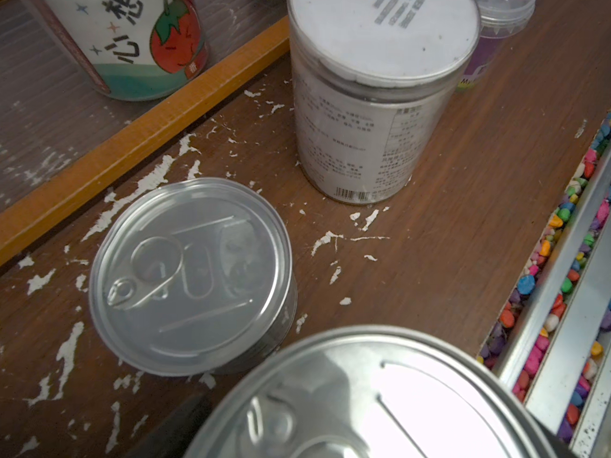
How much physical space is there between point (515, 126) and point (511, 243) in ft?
0.317

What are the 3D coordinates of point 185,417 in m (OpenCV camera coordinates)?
(-0.031, 0.047, 0.087)

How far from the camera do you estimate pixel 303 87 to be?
0.147 m

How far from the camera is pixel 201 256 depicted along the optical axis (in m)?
0.133

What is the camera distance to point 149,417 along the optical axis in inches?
6.54

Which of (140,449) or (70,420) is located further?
(70,420)

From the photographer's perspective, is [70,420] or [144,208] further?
[70,420]

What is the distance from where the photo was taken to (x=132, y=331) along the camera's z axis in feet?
0.403

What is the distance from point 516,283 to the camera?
0.606 feet

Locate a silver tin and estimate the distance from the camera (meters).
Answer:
(189, 276), 0.130 meters

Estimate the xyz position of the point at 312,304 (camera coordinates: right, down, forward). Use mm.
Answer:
(6, 41, 184)

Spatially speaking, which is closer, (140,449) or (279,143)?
(140,449)

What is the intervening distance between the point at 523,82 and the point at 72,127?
34.1 cm

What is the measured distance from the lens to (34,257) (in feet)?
0.647

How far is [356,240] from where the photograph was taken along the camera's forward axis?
19.7 cm

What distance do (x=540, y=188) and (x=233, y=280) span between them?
219mm

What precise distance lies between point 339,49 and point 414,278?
4.99 inches

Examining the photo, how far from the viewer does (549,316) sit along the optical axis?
0.584ft
